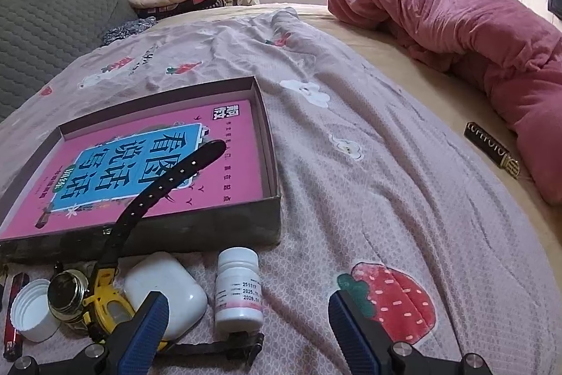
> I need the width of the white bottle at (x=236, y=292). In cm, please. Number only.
2.6
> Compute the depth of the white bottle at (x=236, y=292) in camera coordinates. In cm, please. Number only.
14.5
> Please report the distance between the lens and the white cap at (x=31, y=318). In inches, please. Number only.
5.9
